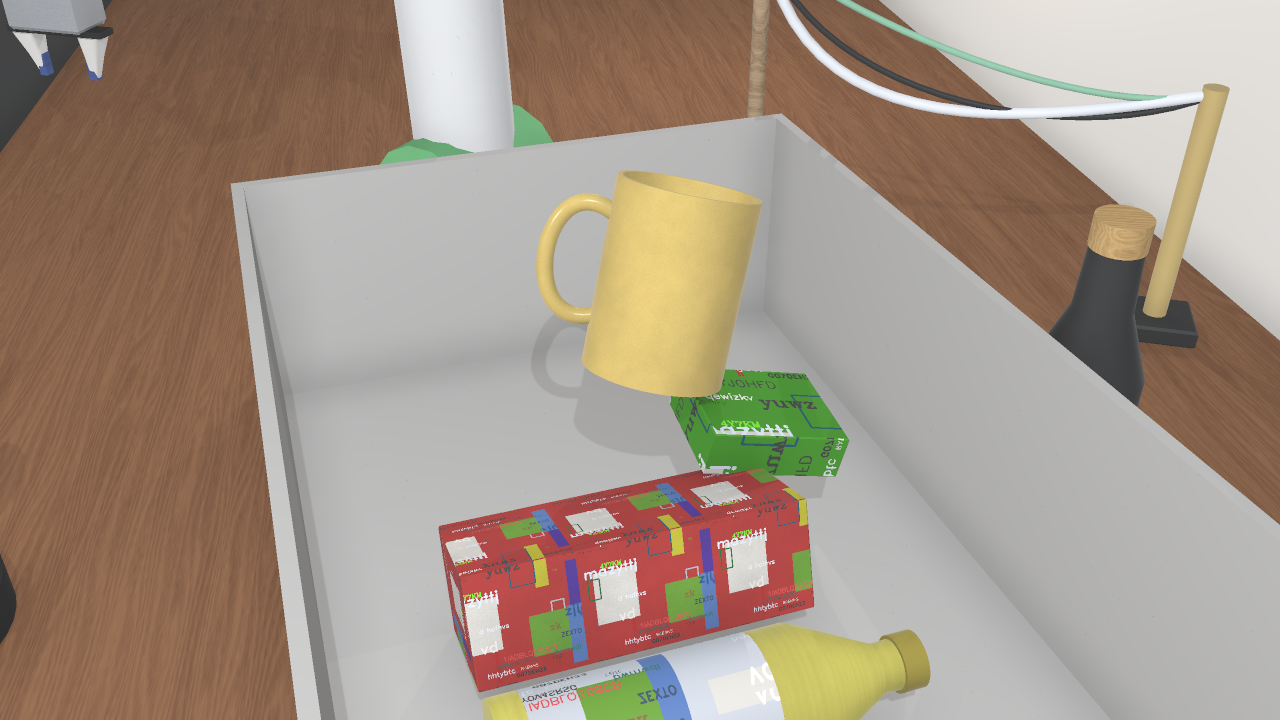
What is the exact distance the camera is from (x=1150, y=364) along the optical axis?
0.912 m

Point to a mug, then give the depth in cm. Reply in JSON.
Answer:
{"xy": [660, 280], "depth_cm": 64.2}

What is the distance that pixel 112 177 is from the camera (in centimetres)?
120.1

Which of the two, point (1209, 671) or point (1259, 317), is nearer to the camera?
point (1209, 671)

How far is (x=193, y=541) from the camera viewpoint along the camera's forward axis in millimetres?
738

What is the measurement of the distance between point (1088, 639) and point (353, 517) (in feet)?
1.451

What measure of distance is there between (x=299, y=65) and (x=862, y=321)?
0.962 m

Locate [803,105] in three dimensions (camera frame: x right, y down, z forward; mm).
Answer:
(191, -297, 1378)

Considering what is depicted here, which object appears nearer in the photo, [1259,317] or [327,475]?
[327,475]

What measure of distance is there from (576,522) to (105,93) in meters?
1.055

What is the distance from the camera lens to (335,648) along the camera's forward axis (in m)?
0.659

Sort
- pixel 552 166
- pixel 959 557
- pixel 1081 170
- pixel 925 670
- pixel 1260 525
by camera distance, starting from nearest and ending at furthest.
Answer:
pixel 1260 525 < pixel 925 670 < pixel 959 557 < pixel 552 166 < pixel 1081 170

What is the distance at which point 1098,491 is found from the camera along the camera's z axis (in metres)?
0.595

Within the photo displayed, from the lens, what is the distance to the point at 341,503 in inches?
30.10

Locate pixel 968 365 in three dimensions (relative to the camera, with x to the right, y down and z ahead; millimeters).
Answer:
(192, 3, 690)

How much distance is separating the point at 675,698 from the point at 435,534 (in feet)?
0.811

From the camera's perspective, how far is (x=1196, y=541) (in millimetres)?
534

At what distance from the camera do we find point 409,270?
84.9 cm
